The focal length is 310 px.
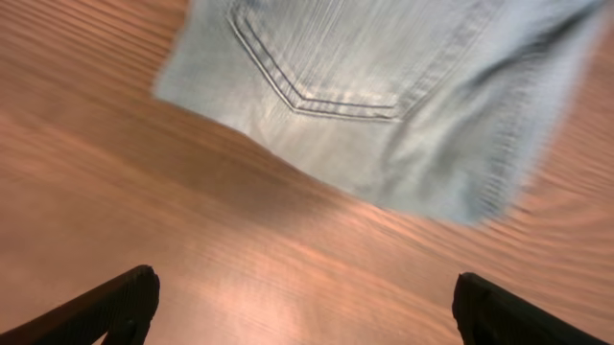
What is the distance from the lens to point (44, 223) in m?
0.24

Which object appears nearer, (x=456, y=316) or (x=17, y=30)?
(x=456, y=316)

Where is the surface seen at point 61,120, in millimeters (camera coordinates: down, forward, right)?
(-39, 225, -180)

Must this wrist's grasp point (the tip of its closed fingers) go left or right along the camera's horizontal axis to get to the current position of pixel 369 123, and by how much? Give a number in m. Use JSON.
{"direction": "right", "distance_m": 0.038}

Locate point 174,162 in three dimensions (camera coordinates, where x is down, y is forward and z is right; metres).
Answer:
(-0.008, 0.230, -0.099)

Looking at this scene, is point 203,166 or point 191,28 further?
point 203,166

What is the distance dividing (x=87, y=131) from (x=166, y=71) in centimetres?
9.2

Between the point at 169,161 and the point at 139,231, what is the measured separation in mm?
61

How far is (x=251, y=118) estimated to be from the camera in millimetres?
197

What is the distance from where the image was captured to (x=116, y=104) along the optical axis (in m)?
0.22

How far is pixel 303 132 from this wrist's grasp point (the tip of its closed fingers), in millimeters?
118

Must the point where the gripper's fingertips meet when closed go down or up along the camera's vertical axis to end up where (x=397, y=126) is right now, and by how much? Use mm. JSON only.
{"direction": "up", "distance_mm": 62}

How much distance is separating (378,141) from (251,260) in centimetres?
13.4

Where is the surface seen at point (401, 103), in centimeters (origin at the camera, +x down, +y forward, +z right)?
(-4.0, 18.0, 5.4)

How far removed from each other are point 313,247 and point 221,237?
71 millimetres

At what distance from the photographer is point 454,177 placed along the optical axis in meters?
0.18

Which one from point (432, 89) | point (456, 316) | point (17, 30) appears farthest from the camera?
point (17, 30)

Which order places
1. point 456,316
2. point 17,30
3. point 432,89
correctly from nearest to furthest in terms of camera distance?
point 456,316 → point 432,89 → point 17,30

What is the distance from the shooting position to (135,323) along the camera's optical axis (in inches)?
3.32

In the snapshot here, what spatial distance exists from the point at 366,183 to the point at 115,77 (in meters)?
0.19

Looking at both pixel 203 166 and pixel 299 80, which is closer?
pixel 299 80

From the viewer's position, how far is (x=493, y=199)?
18.2cm

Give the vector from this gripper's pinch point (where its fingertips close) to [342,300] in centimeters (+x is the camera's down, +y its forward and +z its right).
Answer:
(6.8, 15.3, 2.9)

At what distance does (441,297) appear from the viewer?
0.25m

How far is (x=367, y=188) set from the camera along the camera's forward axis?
0.675 feet

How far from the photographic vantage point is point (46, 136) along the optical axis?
227mm

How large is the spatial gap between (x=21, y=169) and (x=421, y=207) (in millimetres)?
292
